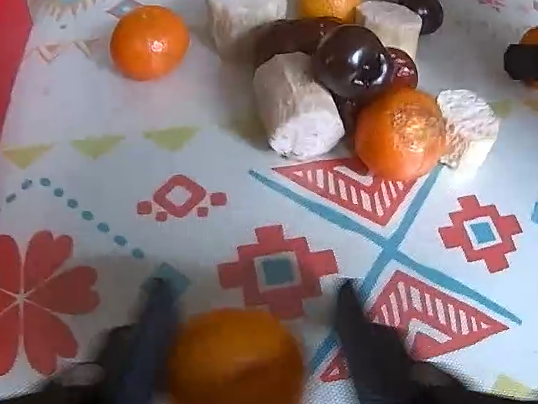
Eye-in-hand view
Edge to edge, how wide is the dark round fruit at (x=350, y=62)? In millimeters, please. 24 mm or so.
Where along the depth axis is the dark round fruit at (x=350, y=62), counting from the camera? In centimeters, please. It's about 13.7 cm away.
